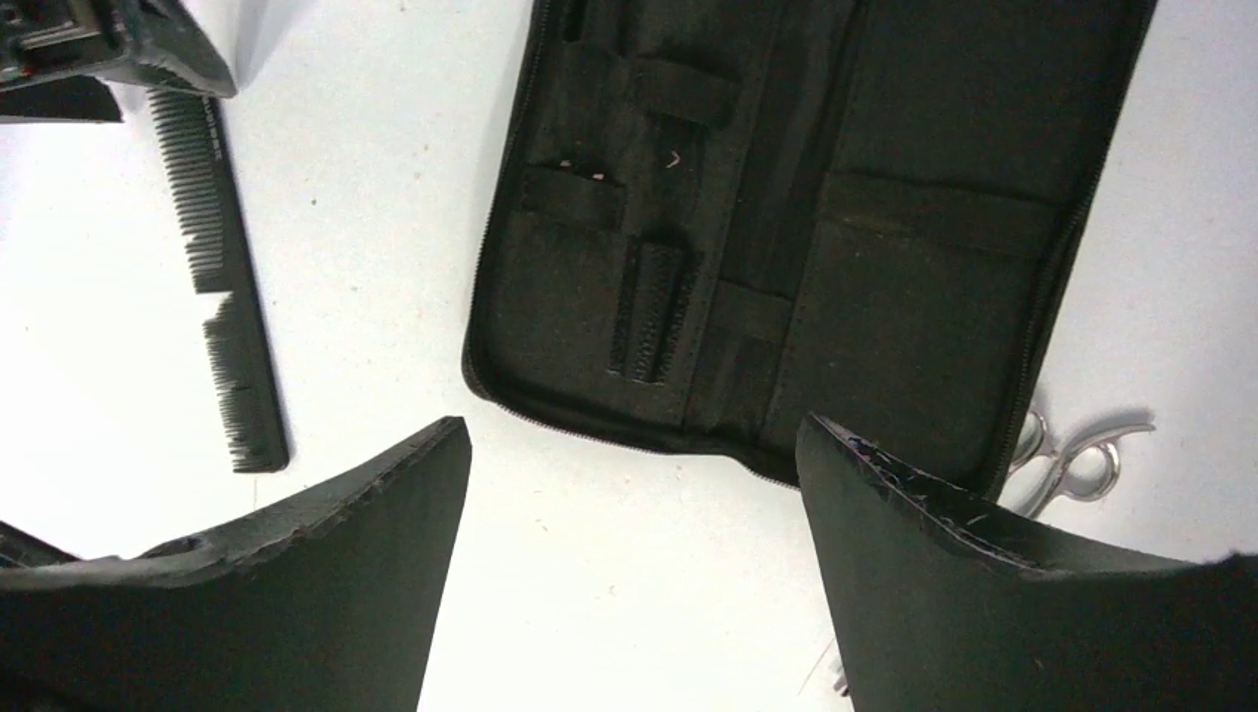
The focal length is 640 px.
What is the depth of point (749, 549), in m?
0.274
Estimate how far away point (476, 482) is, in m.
0.277
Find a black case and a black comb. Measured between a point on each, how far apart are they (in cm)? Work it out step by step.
Black case: pixel (801, 169), depth ≈ 24.6 cm
Black comb: pixel (186, 114), depth ≈ 26.6 cm
Gap across the image ≈ 25.5 cm
Depth gap = 26.6 − 24.6 = 2.0 cm
Straight-line distance = √(gap across the image² + depth gap²) = √(25.5² + 2.0²) = 25.6 cm
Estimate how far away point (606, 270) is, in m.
0.254
